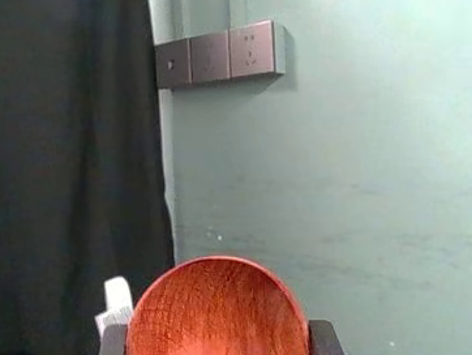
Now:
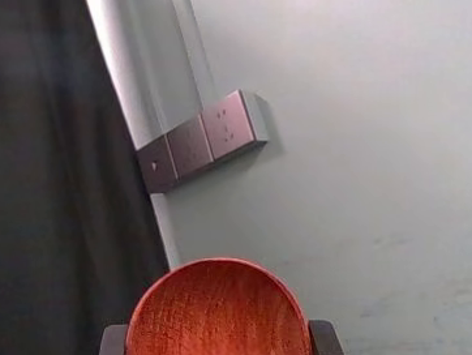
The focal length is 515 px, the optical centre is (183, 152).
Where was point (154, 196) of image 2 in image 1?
[162, 91]
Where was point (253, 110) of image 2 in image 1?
[279, 42]
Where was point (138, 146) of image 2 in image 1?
[158, 42]
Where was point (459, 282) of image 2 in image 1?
[409, 236]
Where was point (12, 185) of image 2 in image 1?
[35, 54]
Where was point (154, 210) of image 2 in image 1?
[159, 105]
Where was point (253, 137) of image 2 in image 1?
[273, 68]
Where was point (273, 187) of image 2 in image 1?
[277, 115]
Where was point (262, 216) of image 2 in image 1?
[260, 137]
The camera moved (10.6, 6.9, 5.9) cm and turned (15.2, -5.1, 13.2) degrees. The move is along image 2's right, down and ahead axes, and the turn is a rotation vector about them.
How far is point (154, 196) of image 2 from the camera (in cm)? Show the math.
In image 1: (162, 91)
Lens distortion: small
Corrected for the turn = (162, 91) rotated by (-15.2, 5.1, -13.2) degrees = (210, 228)
Parallax in x = 210 - 154 = 56 px
Pixels from centre = 210 - 183 = 27 px
Depth = (focal length * move right - pixels from centre * move ahead) / parallax = (515 * 10.6 - 27 * 5.9) / 56 = (5459 - 159.3) / 56 = 5299.7 / 56 = 94.6 cm
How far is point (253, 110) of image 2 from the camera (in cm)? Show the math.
In image 1: (279, 42)
Lens distortion: small
Corrected for the turn = (279, 42) rotated by (-15.2, 5.1, -13.2) degrees = (312, 154)
Parallax in x = 312 - 253 = 59 px
Pixels from centre = 312 - 183 = 129 px
Depth = (focal length * move right - pixels from centre * move ahead) / parallax = (515 * 10.6 - 129 * 5.9) / 59 = (5459 - 761.1) / 59 = 4697.9 / 59 = 79.6 cm
